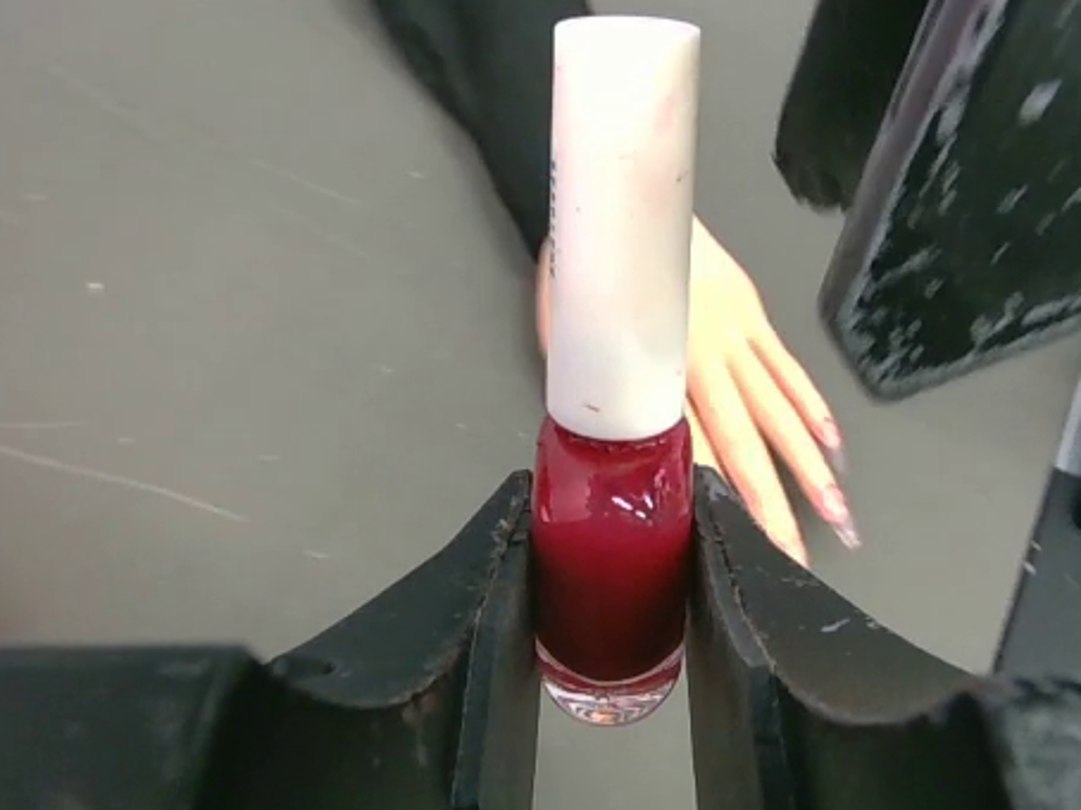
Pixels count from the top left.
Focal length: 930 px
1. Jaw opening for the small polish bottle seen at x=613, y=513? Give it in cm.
Around 1.5 centimetres.
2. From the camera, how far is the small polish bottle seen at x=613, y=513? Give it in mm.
Around 106 millimetres.
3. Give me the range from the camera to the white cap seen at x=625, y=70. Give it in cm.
Around 8.4 centimetres.
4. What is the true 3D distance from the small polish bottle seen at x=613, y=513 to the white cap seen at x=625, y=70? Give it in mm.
Around 49 millimetres.
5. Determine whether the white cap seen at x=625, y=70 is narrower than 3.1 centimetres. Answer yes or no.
Yes.
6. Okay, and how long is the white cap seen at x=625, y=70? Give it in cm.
Around 4.4 centimetres.
